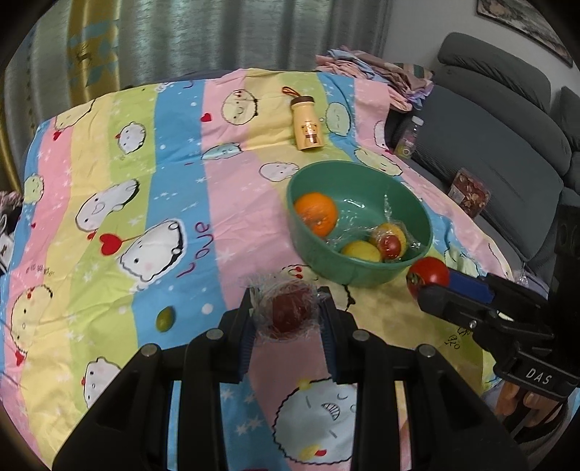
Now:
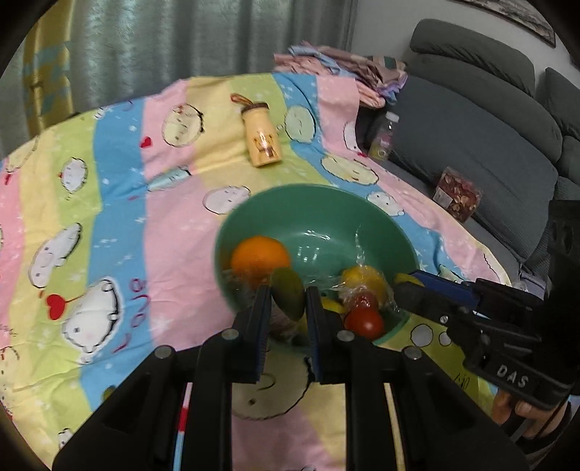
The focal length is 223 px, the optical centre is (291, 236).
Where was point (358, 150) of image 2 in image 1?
[385, 147]
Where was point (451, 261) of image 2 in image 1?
[459, 243]
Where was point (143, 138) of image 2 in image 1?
[203, 113]
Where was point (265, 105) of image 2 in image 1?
[312, 99]
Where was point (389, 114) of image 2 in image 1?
[414, 118]
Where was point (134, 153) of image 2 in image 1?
[194, 125]
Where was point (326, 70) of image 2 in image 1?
[362, 74]
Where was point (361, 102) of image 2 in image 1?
[391, 105]
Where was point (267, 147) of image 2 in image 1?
[312, 134]
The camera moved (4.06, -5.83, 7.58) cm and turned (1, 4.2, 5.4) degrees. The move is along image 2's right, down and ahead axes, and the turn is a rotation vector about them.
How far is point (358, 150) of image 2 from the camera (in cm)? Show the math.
Same point in image 1: (385, 147)
Lens distortion: too large to triangulate
Estimated depth: about 64.3 cm
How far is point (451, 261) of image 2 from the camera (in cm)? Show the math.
Same point in image 1: (459, 243)
Lens distortion: too large to triangulate
Estimated depth: about 33.2 cm
